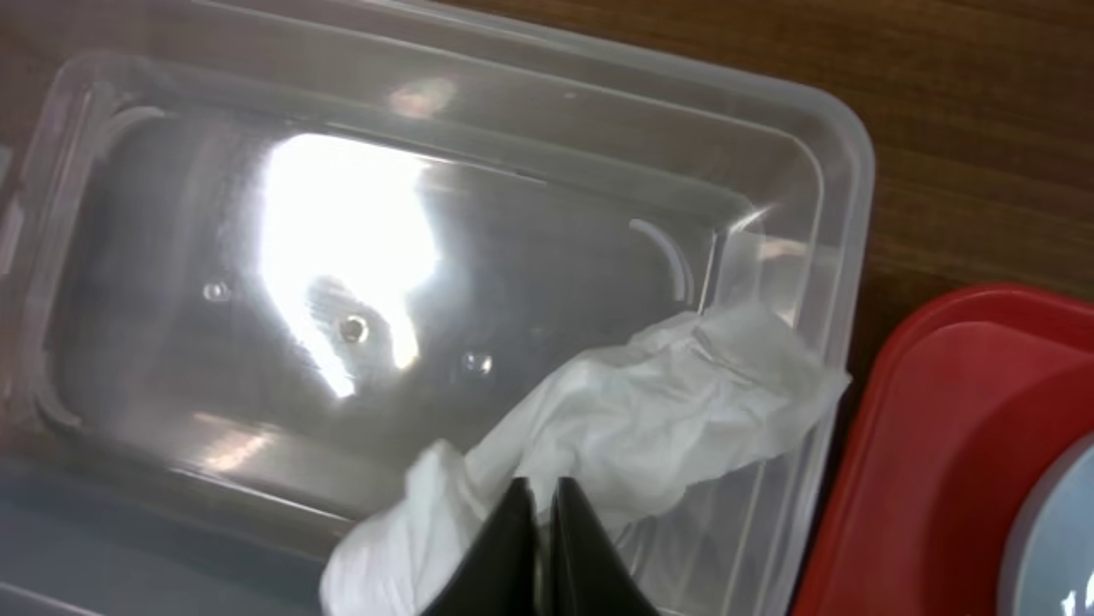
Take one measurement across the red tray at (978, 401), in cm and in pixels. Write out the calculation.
Actual size ~ 7.4 cm
Edge pixels: (854, 431), (1029, 488)
Size in the image = sqrt((1029 - 854)**2 + (488 - 431)**2) = 184 px
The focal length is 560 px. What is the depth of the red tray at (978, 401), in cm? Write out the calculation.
Distance = focal length * actual size / size in the image = 560 * 7.4 / 184 = 22.5 cm
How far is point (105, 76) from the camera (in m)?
0.25
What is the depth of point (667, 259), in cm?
23.2
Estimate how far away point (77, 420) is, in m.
0.25
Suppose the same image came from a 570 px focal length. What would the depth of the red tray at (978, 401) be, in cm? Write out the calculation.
Distance = focal length * actual size / size in the image = 570 * 7.4 / 184 = 22.9 cm
